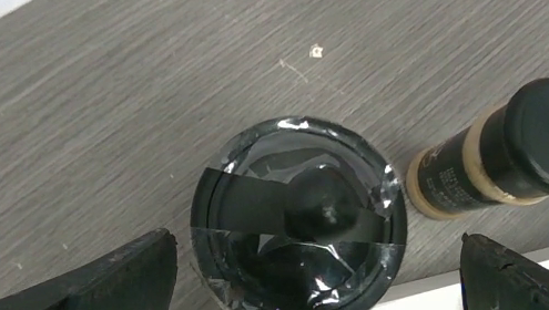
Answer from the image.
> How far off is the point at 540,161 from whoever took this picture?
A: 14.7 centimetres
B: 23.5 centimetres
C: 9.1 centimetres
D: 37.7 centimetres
A
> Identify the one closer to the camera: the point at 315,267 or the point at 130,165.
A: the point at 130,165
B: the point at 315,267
B
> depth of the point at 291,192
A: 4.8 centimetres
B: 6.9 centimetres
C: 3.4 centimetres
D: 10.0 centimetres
D
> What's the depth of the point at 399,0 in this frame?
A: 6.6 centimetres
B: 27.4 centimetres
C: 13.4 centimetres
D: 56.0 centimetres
B
